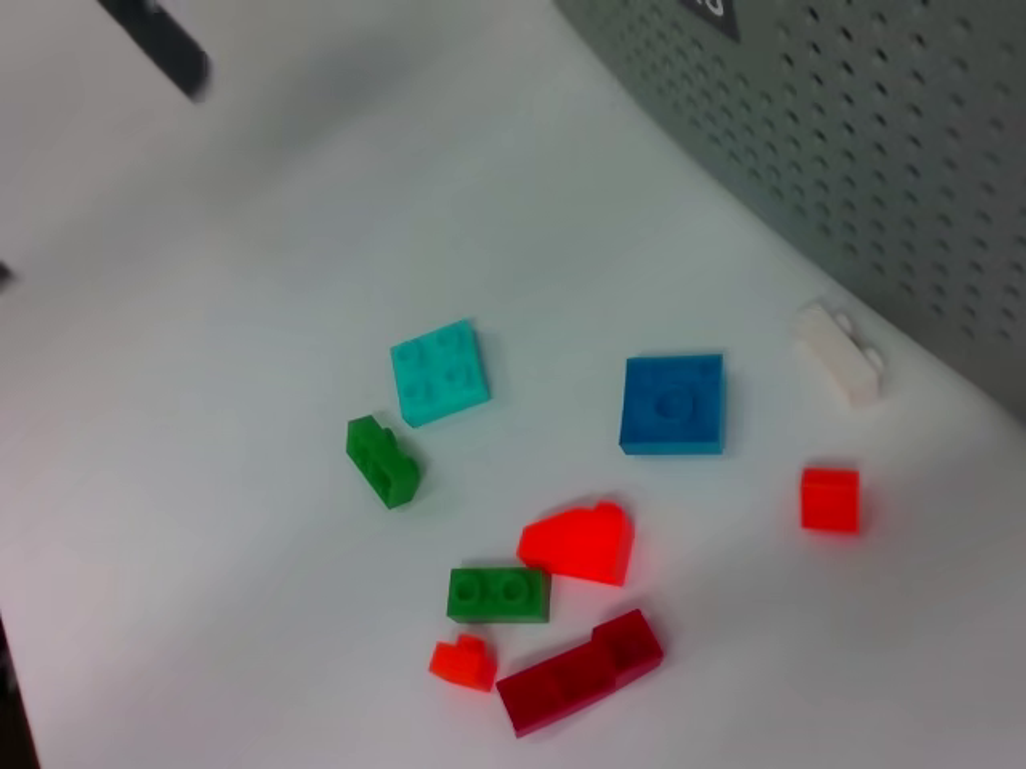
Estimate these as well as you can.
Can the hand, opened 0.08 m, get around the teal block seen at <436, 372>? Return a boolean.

True

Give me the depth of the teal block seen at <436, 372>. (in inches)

Approximately 13.9 in

